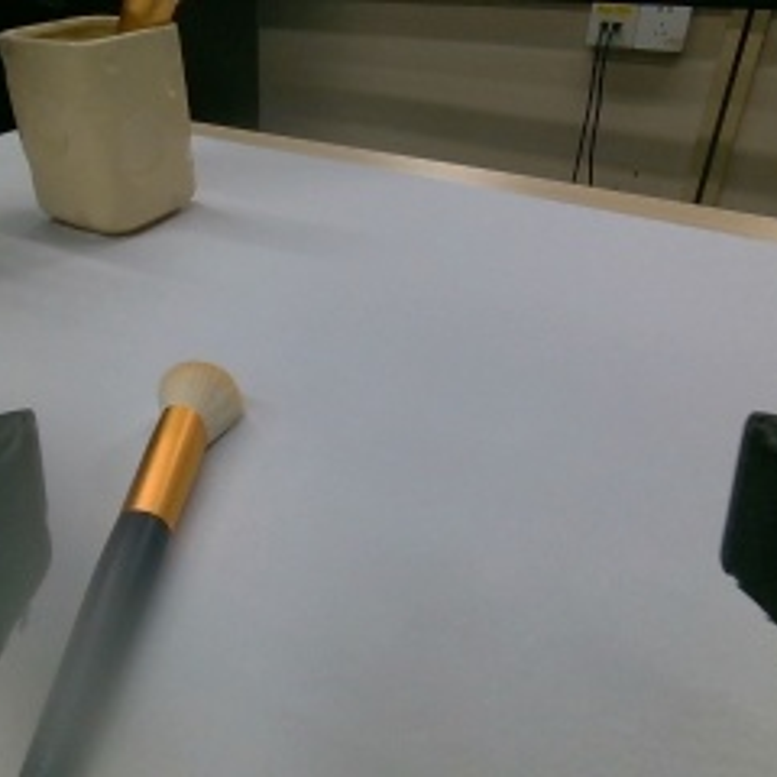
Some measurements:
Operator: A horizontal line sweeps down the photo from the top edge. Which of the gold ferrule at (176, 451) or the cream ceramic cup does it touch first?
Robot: the cream ceramic cup
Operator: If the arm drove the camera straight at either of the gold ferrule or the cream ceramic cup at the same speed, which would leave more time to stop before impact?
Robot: the cream ceramic cup
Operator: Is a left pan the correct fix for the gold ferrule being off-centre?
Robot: yes
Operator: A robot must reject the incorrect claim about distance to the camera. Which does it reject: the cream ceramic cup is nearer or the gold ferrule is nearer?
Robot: the cream ceramic cup is nearer
